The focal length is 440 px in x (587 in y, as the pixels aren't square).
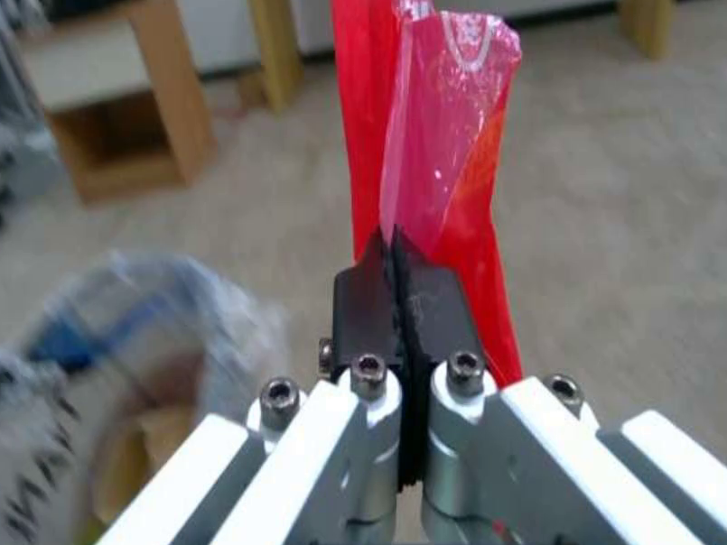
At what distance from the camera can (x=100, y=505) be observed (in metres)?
0.41

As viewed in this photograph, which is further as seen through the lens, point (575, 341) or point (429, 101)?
point (575, 341)

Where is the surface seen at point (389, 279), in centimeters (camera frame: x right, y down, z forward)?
(0.7, 0.1, 12.3)

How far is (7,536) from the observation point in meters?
0.35

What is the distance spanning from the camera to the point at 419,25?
0.13 m

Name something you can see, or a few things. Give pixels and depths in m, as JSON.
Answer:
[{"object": "red wrapper strip", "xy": [420, 133], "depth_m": 0.130}]

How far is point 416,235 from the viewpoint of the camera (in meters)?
0.13

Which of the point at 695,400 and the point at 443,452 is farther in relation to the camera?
the point at 695,400

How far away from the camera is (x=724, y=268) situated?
85.8cm

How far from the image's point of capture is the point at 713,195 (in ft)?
3.32

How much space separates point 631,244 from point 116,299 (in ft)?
3.18

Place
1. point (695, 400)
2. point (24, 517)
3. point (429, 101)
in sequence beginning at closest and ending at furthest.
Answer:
point (429, 101) → point (24, 517) → point (695, 400)

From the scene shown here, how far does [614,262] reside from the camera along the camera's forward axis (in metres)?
0.93

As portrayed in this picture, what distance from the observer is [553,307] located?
87.2cm

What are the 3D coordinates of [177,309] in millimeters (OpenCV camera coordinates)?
(-186, 28, 435)

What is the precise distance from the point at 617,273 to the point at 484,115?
90.8cm

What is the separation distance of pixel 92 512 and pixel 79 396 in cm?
8.3

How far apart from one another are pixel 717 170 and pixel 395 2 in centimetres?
126.0
